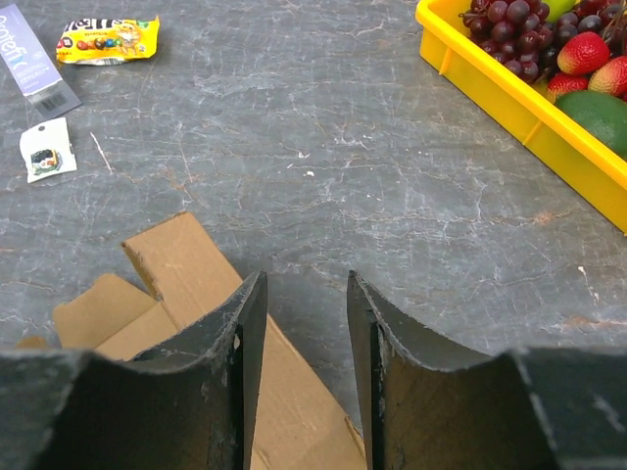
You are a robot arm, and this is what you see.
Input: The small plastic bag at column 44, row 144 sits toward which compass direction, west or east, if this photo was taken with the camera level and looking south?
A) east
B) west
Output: A)
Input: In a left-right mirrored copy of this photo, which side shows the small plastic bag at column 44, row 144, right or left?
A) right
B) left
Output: A)
